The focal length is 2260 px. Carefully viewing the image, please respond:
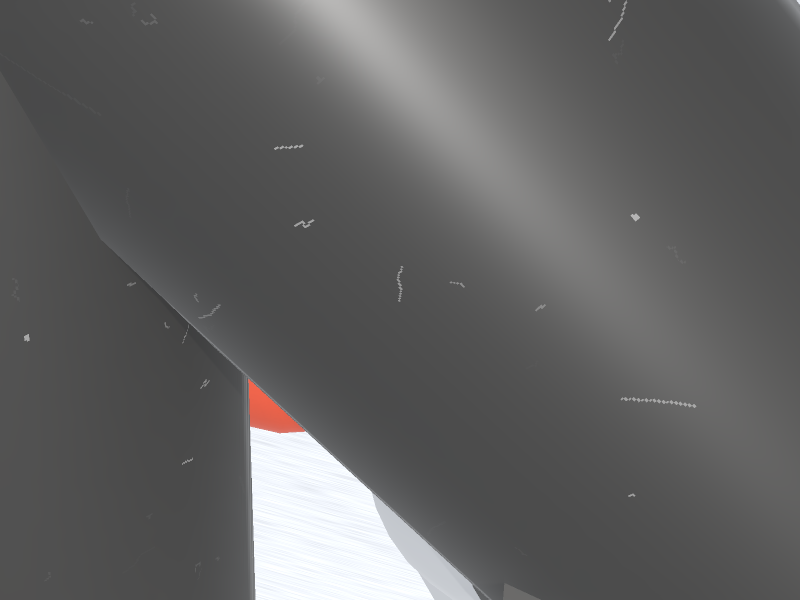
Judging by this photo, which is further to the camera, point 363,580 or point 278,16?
point 363,580

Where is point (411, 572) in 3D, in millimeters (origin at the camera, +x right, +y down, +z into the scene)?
(4, 104, 861)

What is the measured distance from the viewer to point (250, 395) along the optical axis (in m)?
0.587

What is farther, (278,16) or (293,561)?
(293,561)

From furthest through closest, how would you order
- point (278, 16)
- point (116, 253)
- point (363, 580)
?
point (363, 580), point (116, 253), point (278, 16)

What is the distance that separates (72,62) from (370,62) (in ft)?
0.090

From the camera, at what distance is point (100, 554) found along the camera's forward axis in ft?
0.845

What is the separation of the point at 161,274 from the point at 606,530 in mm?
55

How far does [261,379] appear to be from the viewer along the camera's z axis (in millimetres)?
242

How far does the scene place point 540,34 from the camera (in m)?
0.214

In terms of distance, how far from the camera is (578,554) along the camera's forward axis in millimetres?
247

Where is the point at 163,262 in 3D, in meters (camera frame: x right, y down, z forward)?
(-0.024, -0.004, 0.230)

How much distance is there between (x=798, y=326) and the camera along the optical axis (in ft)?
0.776

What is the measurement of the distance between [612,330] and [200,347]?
0.171 ft

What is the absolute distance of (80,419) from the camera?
24.4 cm

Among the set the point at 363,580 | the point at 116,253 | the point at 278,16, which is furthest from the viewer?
the point at 363,580

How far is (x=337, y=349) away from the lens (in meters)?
0.229

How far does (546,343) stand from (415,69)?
0.033 metres

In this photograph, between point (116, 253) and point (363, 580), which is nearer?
point (116, 253)

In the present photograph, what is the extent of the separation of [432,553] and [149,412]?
0.481ft

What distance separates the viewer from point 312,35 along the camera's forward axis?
20.6 centimetres

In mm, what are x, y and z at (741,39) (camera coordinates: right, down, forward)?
(35, -27, 232)
